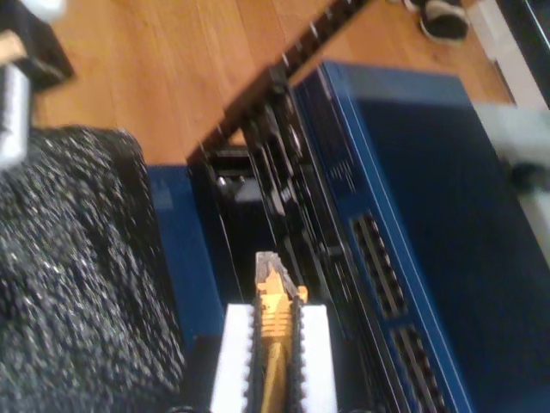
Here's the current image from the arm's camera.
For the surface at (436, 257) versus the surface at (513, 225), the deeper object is the surface at (513, 225).
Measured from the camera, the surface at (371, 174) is 43.5 cm away.
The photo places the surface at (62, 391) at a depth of 45.0 cm.
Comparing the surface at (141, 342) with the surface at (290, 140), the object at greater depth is the surface at (290, 140).
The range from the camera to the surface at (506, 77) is 314.7 cm.
